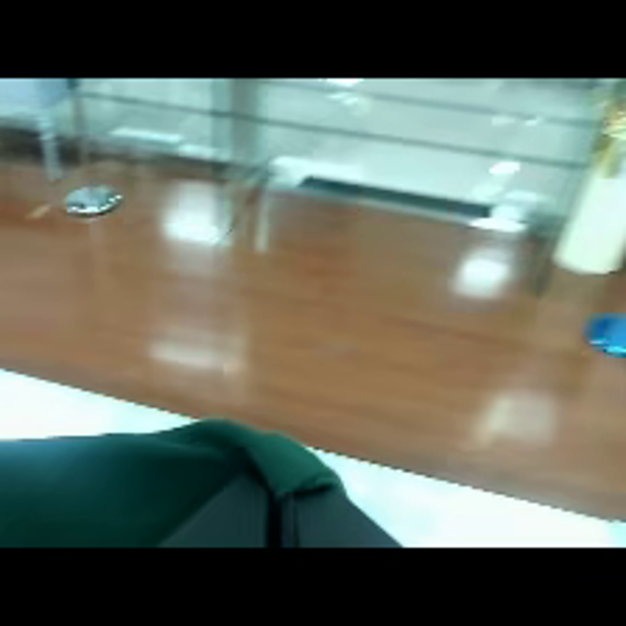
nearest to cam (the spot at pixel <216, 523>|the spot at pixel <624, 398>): the spot at pixel <216, 523>
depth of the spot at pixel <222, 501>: 16 centimeters
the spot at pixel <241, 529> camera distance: 14 centimeters
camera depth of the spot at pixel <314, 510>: 15 centimeters
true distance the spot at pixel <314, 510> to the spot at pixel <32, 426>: 88 centimeters
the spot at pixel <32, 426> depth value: 95 centimeters
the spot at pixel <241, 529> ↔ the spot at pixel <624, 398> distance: 106 centimeters
